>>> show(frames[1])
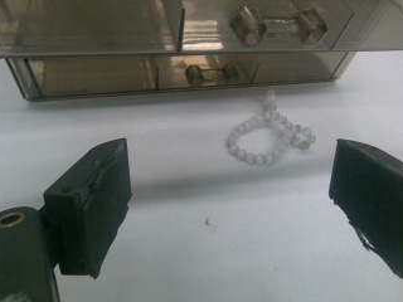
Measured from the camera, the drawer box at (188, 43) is 10.4 cm away.
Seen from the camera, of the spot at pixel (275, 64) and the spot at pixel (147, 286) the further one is the spot at pixel (275, 64).
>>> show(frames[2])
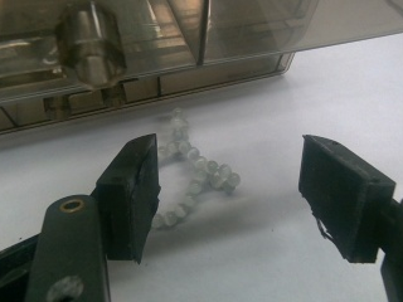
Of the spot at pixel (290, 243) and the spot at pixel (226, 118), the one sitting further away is the spot at pixel (226, 118).
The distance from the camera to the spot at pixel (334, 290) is 10.7 cm.
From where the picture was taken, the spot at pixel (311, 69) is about 17.7 cm away.
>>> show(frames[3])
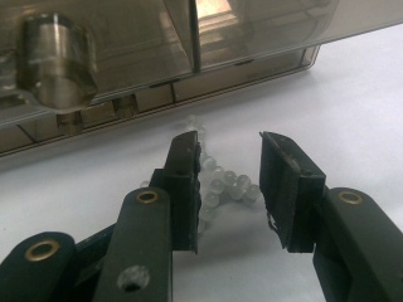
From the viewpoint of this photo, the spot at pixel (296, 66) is 15.1 cm away.
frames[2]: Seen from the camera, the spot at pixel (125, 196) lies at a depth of 6.7 cm.
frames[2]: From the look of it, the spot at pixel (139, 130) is 14.3 cm from the camera.
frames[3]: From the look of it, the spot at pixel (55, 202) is 12.2 cm from the camera.
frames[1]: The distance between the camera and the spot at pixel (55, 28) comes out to 9.0 cm.
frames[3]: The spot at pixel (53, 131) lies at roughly 13.3 cm from the camera.
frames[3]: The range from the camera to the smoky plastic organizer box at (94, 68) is 4.3 cm.
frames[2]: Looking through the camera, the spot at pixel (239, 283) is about 10.6 cm away.
